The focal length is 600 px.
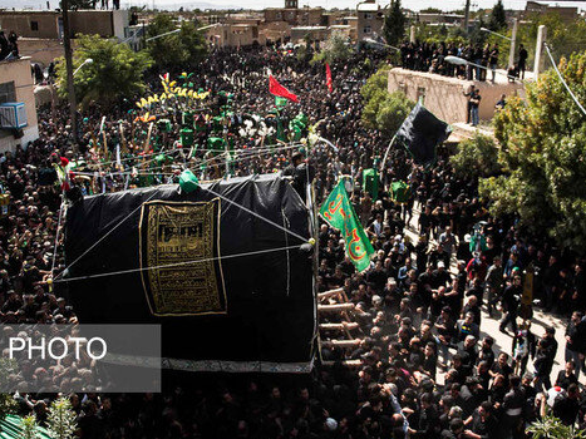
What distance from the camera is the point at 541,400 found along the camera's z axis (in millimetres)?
8189

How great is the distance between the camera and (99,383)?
8882 mm

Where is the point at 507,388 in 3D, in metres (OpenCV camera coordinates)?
(2.89, 2.27, 8.15)

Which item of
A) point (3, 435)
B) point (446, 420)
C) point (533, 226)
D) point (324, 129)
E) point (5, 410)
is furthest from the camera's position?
point (324, 129)

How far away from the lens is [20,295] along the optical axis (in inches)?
454

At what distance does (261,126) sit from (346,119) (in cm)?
767

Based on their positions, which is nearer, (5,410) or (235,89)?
(5,410)

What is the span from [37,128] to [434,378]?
26.1 metres

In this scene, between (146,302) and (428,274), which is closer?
(146,302)

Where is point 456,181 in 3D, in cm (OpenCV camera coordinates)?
(485, -114, 1779)

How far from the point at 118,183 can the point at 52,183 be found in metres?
1.90

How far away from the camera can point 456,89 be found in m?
23.9

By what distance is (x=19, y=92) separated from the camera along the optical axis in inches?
1091

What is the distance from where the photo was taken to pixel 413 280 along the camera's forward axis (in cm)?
1144

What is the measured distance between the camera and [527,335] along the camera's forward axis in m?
9.97

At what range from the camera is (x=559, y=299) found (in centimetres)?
1261

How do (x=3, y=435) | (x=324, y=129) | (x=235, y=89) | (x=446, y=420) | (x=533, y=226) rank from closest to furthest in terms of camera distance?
(x=3, y=435)
(x=446, y=420)
(x=533, y=226)
(x=324, y=129)
(x=235, y=89)

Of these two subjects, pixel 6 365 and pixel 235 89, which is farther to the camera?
pixel 235 89

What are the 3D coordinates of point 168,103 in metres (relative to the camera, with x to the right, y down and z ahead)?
(-7.21, -6.74, 34.31)

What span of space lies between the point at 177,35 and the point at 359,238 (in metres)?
45.0

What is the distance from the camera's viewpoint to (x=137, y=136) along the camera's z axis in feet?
74.6

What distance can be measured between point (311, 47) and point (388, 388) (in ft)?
178

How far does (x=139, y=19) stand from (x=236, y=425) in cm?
7520
